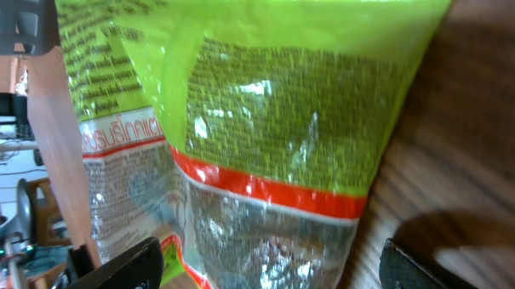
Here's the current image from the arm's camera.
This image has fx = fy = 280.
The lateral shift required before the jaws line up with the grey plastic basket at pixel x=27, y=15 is 20 cm left.
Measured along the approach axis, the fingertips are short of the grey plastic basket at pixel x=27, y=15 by 18 cm.
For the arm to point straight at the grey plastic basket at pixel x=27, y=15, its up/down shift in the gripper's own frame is 8 cm up.
